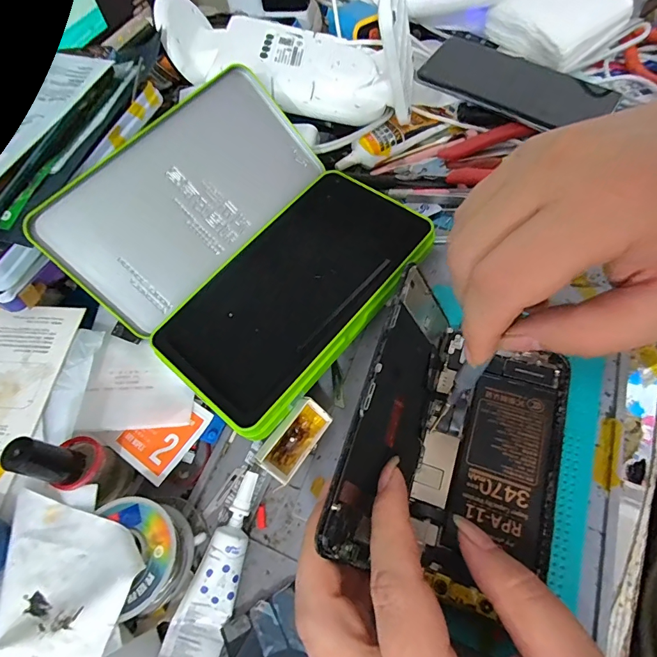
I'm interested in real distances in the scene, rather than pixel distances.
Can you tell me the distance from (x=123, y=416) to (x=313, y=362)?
12.3 centimetres

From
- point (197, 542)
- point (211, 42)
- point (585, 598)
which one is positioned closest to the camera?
point (585, 598)

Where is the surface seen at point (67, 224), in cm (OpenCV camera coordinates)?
(-16.5, -6.6, 25.5)

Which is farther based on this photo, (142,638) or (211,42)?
(211,42)

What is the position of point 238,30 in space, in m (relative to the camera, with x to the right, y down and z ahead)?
(-0.079, -0.261, 0.353)

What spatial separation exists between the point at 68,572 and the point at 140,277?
17.4 centimetres

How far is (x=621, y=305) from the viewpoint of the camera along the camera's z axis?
0.145 metres

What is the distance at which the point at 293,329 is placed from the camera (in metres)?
0.262

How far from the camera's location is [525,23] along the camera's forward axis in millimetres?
364

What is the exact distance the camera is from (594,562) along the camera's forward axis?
0.655 ft

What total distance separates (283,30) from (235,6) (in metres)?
0.160

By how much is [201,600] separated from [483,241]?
0.220 m

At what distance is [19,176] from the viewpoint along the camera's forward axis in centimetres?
26.9

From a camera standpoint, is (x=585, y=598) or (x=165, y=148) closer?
(x=585, y=598)

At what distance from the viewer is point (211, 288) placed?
28.4 cm

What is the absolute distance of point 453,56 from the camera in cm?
35.6

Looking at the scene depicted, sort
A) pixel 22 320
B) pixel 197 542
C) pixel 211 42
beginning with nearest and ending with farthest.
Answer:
pixel 197 542, pixel 22 320, pixel 211 42

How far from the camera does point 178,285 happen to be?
0.287 meters

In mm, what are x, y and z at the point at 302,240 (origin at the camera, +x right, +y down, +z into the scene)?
(-19, -64, 295)

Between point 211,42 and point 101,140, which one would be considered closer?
point 101,140

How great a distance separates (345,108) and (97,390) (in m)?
0.291

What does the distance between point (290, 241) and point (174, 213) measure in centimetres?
8.3

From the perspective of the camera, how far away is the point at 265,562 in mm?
222
